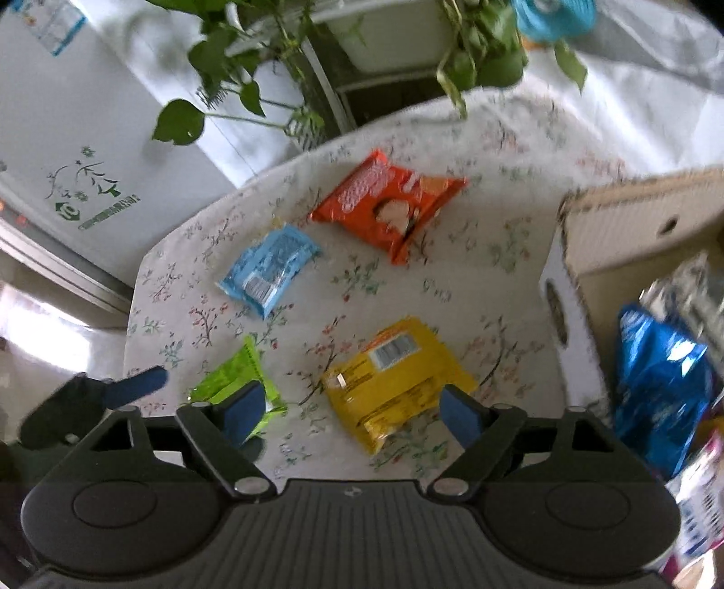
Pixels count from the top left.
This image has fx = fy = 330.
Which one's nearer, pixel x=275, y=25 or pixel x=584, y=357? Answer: Pixel x=584, y=357 sits closer.
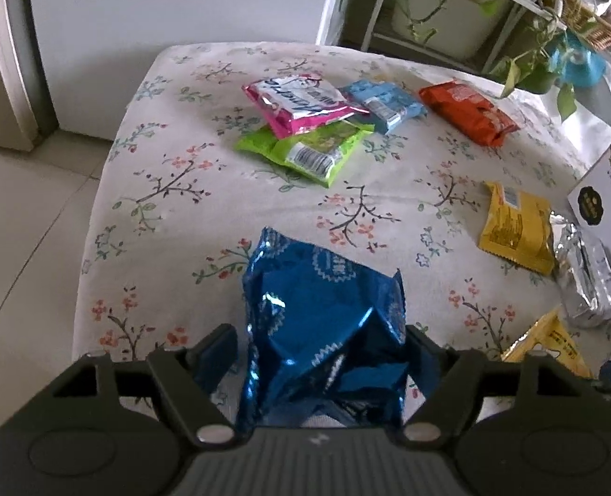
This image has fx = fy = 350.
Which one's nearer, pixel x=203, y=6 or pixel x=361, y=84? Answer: Pixel x=361, y=84 sits closer.
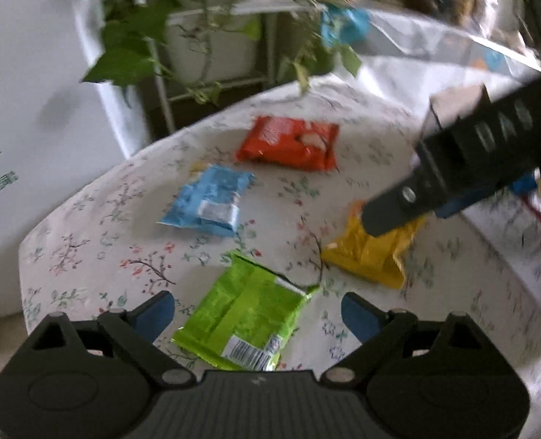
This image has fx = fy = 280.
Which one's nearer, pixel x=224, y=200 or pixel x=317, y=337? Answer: Pixel x=317, y=337 sits closer.
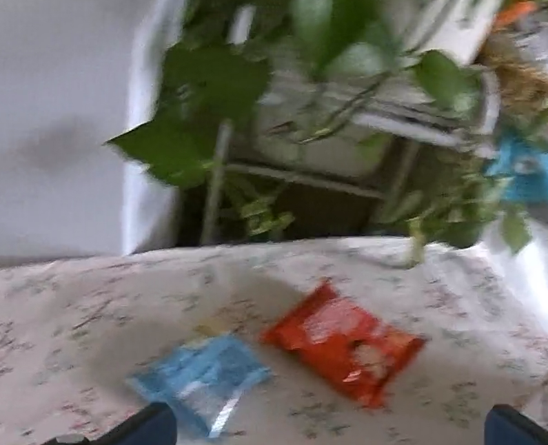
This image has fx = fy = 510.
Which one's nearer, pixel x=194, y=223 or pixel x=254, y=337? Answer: Pixel x=254, y=337 sits closer.
